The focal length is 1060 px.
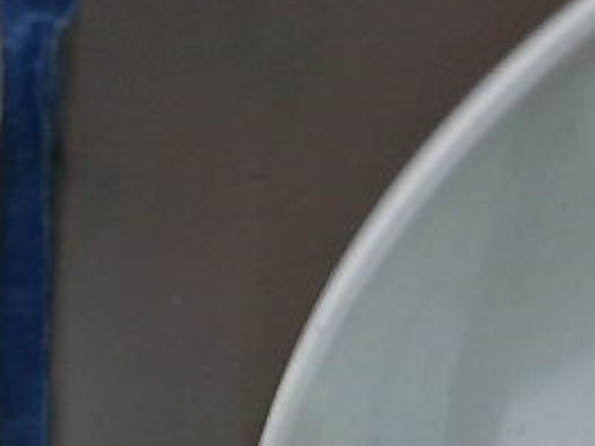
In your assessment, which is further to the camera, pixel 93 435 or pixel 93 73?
pixel 93 435

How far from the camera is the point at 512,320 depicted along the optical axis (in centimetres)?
15.8

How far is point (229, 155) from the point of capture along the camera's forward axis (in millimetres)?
142

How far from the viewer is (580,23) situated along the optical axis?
0.143 metres

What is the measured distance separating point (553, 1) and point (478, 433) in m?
0.065

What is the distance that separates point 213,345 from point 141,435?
1.8cm

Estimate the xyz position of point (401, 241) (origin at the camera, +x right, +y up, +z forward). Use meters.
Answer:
(0.014, -0.003, 0.147)

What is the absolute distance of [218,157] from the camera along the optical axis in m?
0.142

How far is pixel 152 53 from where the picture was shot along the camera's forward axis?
134 millimetres

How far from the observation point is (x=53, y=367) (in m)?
0.148

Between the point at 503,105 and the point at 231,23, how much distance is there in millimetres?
37

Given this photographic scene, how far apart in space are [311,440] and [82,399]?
1.34 inches

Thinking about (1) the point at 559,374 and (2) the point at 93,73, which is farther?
(1) the point at 559,374

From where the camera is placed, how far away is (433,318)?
0.154 m

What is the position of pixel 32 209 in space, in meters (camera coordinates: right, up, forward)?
(-0.035, 0.002, 0.138)

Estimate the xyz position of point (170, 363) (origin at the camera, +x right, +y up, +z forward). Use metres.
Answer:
(-0.018, -0.020, 0.153)

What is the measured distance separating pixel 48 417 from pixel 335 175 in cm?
5.4

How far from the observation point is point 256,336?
0.507 ft

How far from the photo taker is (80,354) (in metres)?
0.148

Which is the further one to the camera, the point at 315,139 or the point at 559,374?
the point at 559,374
